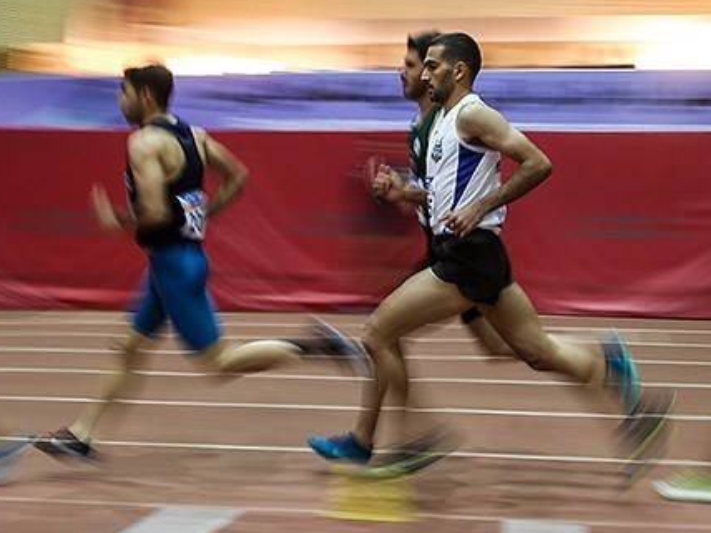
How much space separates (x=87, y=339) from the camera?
11837 millimetres

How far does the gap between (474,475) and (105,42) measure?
43.7 feet

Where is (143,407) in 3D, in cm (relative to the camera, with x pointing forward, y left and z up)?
(774, 134, -90)

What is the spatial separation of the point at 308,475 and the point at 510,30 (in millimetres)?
14176

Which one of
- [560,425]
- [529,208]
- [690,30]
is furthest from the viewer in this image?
[690,30]

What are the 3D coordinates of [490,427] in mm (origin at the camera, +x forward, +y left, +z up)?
(7194, -785, -937)

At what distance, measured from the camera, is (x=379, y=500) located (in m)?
4.94

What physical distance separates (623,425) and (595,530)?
0.71m

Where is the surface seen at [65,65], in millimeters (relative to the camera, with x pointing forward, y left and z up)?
(16019, 3824, 2653)

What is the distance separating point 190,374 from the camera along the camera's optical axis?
9475 mm

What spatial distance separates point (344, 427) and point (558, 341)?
2303mm

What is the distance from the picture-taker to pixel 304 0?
19881 millimetres

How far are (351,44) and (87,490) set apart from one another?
47.0ft

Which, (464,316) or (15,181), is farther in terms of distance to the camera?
(15,181)

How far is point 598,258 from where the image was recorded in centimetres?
1382

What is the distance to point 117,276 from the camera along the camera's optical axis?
47.3ft

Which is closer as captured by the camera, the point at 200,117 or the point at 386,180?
the point at 386,180

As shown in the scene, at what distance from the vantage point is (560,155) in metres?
13.9

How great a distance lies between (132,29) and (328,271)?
22.4ft

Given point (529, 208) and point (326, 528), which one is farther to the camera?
point (529, 208)

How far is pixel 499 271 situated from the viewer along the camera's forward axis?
16.1ft

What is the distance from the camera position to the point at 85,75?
1506 centimetres

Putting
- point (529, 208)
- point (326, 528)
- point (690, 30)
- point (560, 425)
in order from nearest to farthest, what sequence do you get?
point (326, 528)
point (560, 425)
point (529, 208)
point (690, 30)
